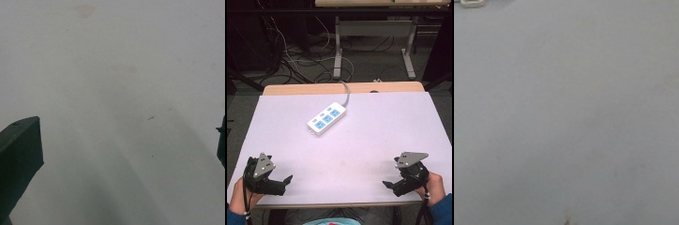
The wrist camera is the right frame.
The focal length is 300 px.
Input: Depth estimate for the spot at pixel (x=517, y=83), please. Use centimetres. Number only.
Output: 21.1
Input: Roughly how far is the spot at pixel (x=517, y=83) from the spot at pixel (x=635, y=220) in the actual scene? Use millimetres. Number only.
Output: 115
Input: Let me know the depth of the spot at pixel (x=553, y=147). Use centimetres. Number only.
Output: 18.3
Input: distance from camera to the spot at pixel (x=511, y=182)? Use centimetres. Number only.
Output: 17.1
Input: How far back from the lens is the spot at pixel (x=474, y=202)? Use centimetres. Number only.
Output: 16.5
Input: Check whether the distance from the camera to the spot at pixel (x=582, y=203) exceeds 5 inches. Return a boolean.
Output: true
